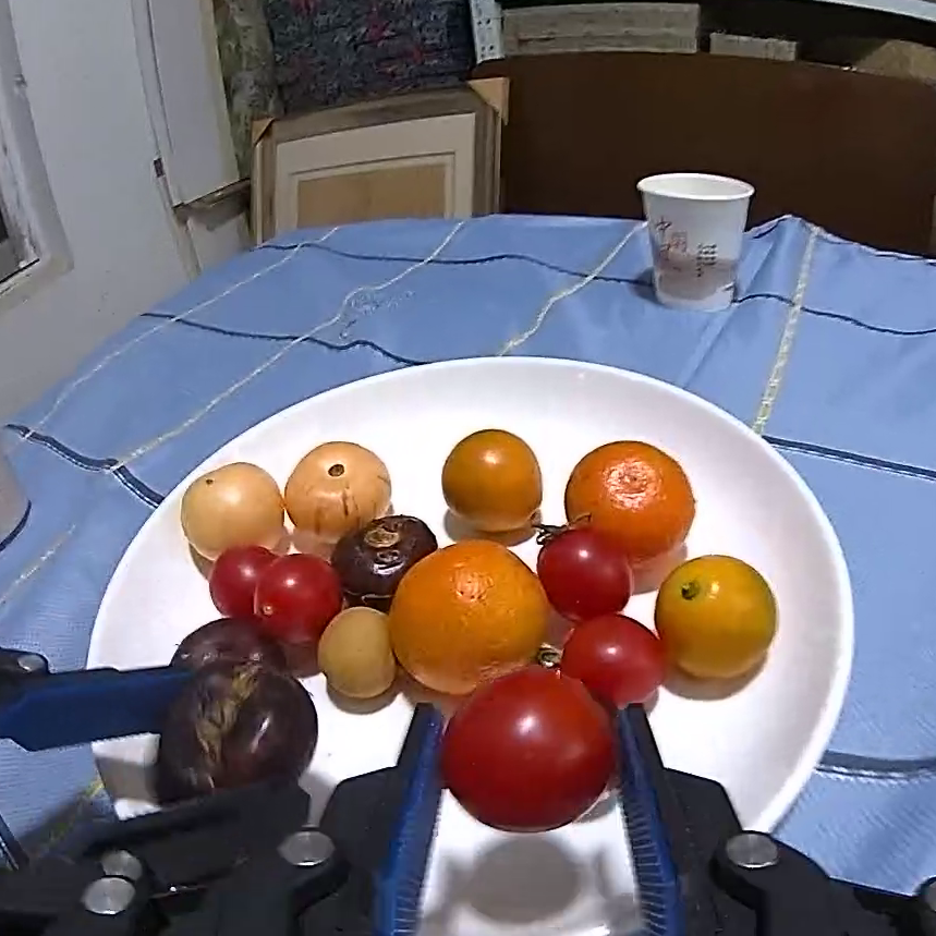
**Question:** Keeping the dark purple fruit at (241, 724) where it is, which way must the white plate at (507, 900) be moved to reach it, right or left?
Options: right | left
**Answer:** left

**Question:** Moving the orange at (471, 610) so it sits at the red tomato at (525, 753): farther from the camera, or closer to the camera?
Options: farther | closer
**Answer:** closer

**Question:** Seen from the wrist camera, is moving the red tomato at (525, 753) toward the dark purple fruit at (241, 724) a move to the right or to the left?
Options: right | left
**Answer:** left

**Question:** How do I get the orange at (471, 610) to the location of the dark purple fruit at (241, 724)? Answer in camera directions: left/right, up/down, forward/back.
Options: left: 5 cm, up: 2 cm, back: 5 cm | right: 5 cm, up: 2 cm, back: 5 cm | right: 5 cm, down: 2 cm, back: 5 cm | left: 5 cm, down: 2 cm, back: 5 cm
**Answer:** left: 5 cm, down: 2 cm, back: 5 cm

**Question:** Compared with 1.5 cm, is the red tomato at (525, 753) narrower?
Options: No | Yes
**Answer:** No

